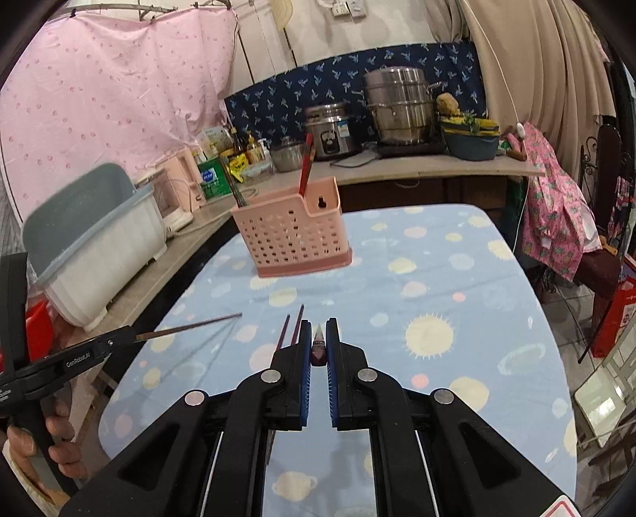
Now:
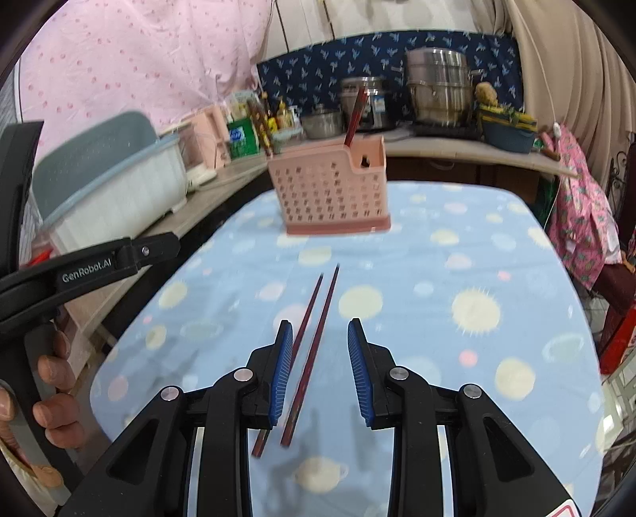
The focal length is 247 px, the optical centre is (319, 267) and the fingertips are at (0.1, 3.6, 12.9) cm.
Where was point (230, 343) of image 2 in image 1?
[215, 380]
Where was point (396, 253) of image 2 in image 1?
[356, 287]
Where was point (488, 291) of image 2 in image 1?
[442, 315]
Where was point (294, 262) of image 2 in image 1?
[265, 304]
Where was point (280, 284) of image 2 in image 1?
[254, 325]
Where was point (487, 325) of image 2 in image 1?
[440, 349]
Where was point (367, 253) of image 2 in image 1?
[328, 290]
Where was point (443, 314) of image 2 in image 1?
[397, 342]
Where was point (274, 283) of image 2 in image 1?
[249, 325]
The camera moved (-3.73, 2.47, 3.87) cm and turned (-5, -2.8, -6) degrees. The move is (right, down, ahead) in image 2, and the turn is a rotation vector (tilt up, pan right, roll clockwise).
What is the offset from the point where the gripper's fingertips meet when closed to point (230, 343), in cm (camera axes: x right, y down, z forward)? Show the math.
Match in image 1: (215, 380)
Lens distortion: too large to triangulate
Depth ≈ 27.5 cm
Right of the camera ≈ -10.8 cm
Down from the camera ≈ 9.2 cm
Offset = (right, down, depth) - fingertips = (-10.8, 9.2, 27.5) - (0.1, 3.6, 12.9) = (-10.9, 5.6, 14.6) cm
Between the fingers? no
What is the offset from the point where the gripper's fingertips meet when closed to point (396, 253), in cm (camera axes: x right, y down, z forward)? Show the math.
Match in image 1: (356, 287)
Lens distortion: too large to triangulate
Depth ≈ 34.1 cm
Right of the camera ≈ 11.0 cm
Down from the camera ≈ -2.0 cm
Offset = (right, down, depth) - fingertips = (11.0, -2.0, 34.1) - (0.1, 3.6, 12.9) = (10.9, -5.6, 21.2) cm
Between the fingers? no
